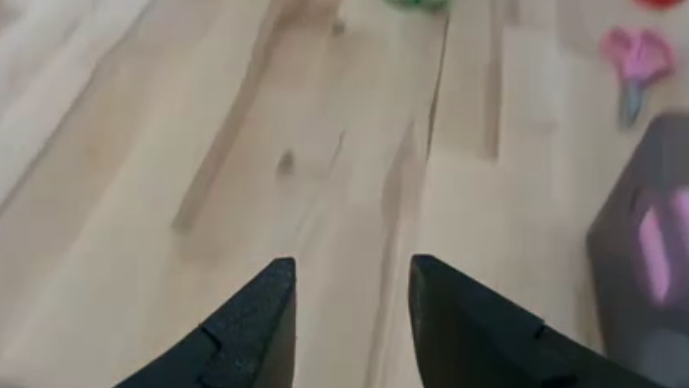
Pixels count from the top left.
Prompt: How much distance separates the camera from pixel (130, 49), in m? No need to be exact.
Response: 0.38m

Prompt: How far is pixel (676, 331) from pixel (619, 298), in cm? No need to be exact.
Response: 4cm

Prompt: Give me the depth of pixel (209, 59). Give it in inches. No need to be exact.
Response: 15in

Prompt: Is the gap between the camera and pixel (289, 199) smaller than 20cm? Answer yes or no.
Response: no

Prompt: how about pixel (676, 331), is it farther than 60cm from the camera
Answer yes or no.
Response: no

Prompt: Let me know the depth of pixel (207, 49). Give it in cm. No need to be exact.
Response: 39cm

